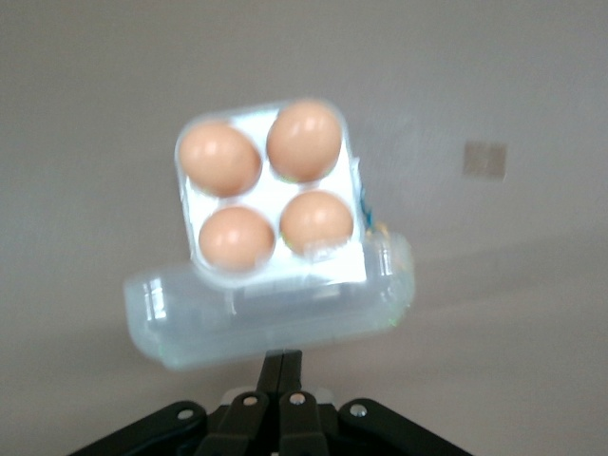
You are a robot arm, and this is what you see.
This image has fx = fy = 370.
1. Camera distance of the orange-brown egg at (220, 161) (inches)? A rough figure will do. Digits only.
8
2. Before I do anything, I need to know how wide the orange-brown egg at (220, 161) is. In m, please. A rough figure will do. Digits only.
0.04
